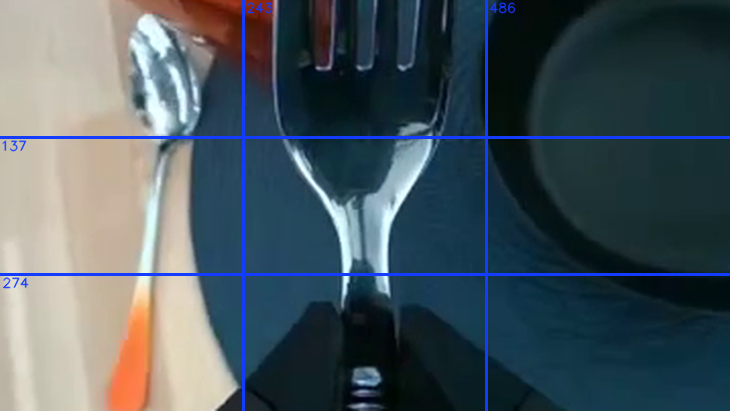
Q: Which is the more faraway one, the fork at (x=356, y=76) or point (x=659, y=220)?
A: point (x=659, y=220)
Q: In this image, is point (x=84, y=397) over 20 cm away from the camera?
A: yes
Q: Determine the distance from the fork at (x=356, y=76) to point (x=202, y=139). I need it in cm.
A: about 25.3 cm
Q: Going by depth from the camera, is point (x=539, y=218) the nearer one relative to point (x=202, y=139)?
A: yes
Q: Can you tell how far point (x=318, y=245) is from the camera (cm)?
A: about 31.0 cm
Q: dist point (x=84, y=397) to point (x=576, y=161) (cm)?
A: about 26.4 cm
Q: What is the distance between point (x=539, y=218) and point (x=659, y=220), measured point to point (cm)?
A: about 4.7 cm
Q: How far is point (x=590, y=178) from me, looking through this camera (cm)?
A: about 28.9 cm
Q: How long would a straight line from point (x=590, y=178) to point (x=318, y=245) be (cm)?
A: about 12.3 cm
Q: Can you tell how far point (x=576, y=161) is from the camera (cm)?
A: about 29.1 cm
